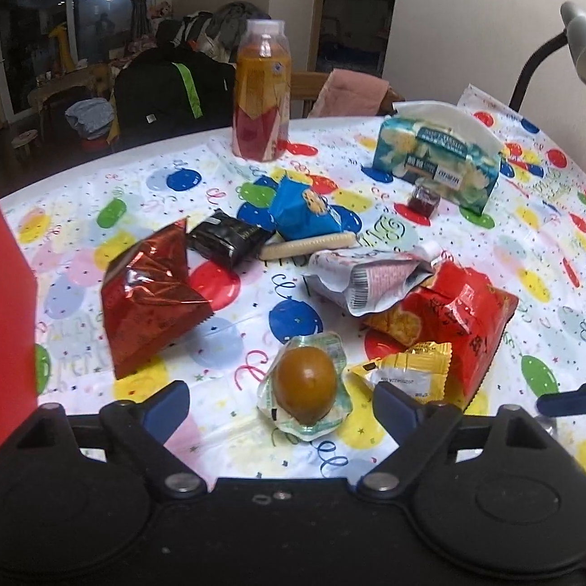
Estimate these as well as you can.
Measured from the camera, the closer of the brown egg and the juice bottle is the brown egg.
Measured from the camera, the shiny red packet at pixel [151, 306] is 19.1 centimeters away.
